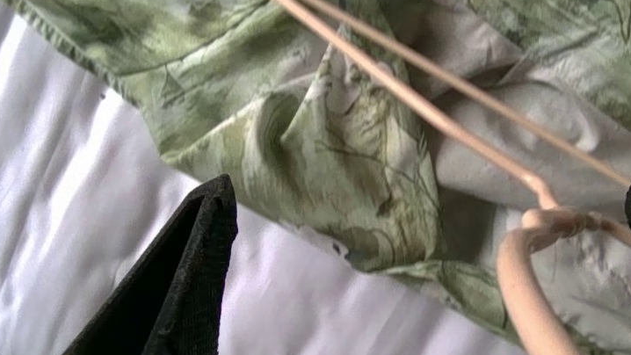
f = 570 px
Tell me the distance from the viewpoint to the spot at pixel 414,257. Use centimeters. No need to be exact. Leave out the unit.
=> 30
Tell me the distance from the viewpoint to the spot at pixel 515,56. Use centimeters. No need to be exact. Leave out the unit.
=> 29
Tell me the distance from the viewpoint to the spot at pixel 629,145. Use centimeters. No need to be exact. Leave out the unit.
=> 29
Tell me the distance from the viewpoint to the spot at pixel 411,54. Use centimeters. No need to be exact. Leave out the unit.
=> 29
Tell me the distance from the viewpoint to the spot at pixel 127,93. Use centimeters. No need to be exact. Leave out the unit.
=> 34
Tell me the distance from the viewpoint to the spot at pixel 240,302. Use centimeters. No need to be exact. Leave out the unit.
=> 38
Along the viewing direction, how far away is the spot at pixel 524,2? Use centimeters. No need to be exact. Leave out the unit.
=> 28
